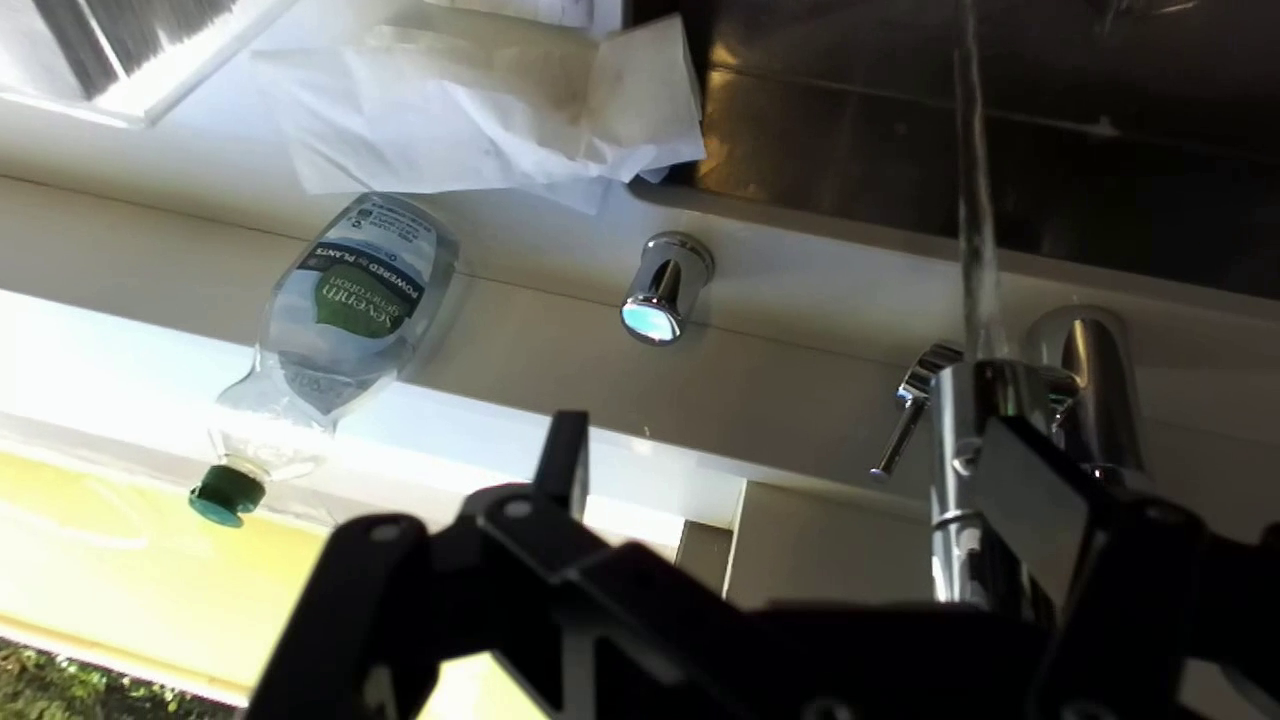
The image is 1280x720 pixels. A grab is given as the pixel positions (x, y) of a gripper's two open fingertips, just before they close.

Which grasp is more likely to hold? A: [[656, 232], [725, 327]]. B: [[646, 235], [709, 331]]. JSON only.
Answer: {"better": "B", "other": "slips"}

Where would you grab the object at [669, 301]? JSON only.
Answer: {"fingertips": [[617, 271], [712, 301]]}

